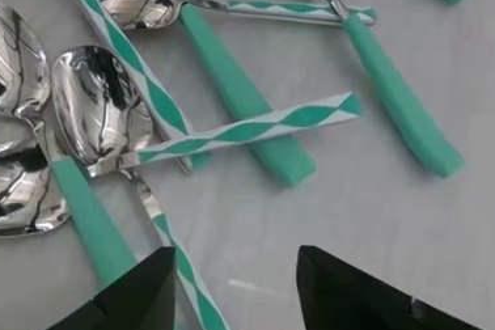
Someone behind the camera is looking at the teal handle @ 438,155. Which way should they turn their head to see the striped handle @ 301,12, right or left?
left
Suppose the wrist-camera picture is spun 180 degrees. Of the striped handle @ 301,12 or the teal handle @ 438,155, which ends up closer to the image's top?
the teal handle
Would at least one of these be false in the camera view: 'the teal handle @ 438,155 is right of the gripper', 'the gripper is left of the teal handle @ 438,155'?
no
